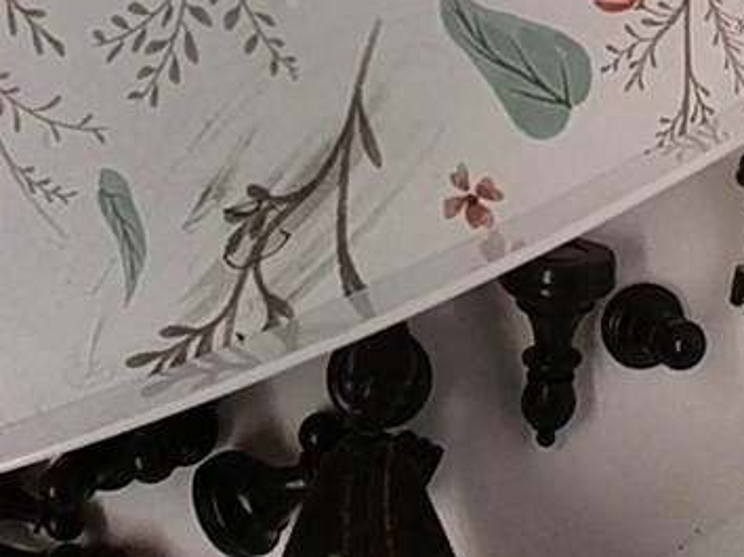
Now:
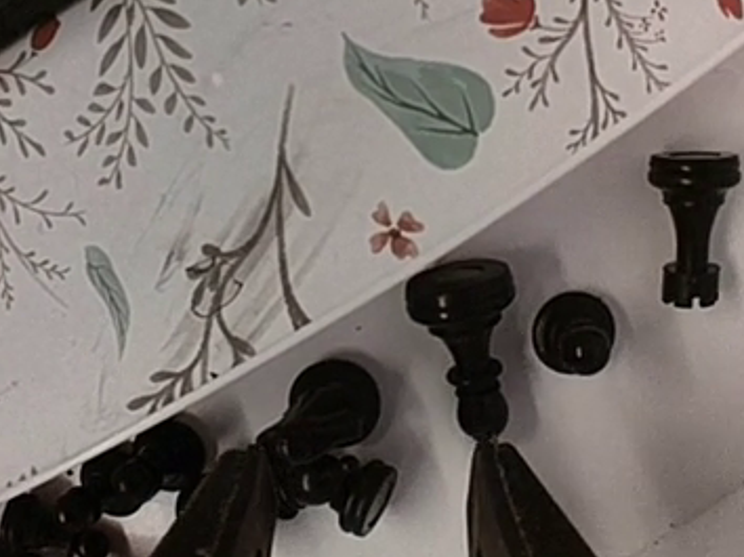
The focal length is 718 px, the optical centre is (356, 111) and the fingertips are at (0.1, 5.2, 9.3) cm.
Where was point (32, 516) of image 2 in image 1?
[2, 485]
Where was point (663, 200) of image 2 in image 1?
out of view
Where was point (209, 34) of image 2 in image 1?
out of view
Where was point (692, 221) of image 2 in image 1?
out of view
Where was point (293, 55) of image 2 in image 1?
out of view
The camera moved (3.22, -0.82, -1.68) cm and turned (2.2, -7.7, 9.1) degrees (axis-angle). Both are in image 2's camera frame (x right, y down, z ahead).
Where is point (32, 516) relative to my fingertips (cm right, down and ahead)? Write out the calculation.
Same point in image 1: (2, 485)
Lens distortion: too large to triangulate
Estimated depth ~ 13.1 cm
Right of the camera ~ -7.2 cm
Down from the camera ~ 9.0 cm
From the fingertips = (right, down, depth) - fingertips = (-7.2, 9.0, 13.1) - (0.1, 5.2, 9.3) = (-7.3, 3.8, 3.8) cm
Between the fingers? no
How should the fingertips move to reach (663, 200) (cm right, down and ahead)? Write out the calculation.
Same point in image 1: out of view, so can't triangulate
Estimated depth ~ 12.2 cm
Right of the camera ~ 5.6 cm
Down from the camera ~ 1.6 cm
From the fingertips = (right, down, depth) - fingertips = (5.6, 1.6, 12.2) - (0.1, 5.2, 9.3) = (5.5, -3.6, 2.9) cm
Between the fingers? no
